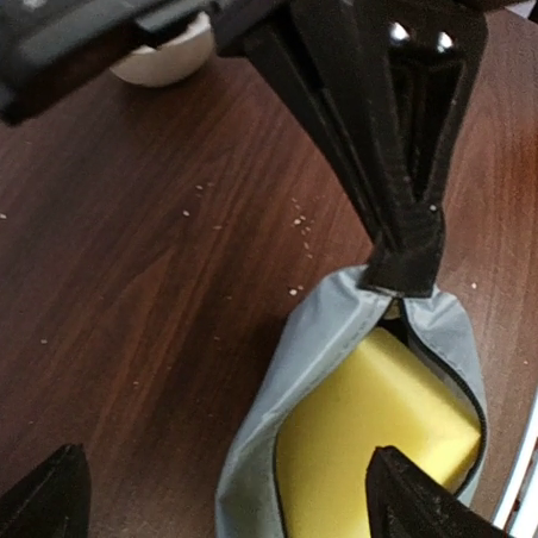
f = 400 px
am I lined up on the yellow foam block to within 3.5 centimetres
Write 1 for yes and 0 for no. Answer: 0
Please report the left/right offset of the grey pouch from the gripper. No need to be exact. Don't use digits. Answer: right four centimetres
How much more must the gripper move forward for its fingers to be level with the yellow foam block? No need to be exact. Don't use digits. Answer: three centimetres
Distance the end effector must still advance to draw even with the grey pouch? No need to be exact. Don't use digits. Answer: four centimetres
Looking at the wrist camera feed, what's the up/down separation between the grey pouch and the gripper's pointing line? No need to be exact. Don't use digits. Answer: up two centimetres
